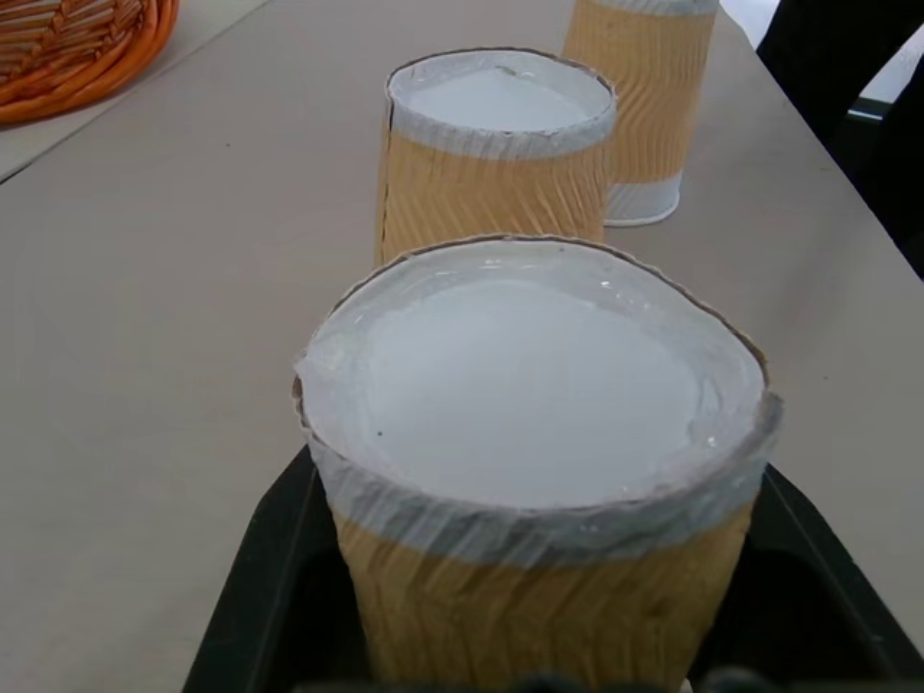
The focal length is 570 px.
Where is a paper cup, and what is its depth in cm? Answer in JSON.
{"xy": [495, 137], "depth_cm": 11.0}
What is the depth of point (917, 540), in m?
0.140
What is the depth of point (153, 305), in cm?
18.8
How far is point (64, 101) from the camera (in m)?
0.279
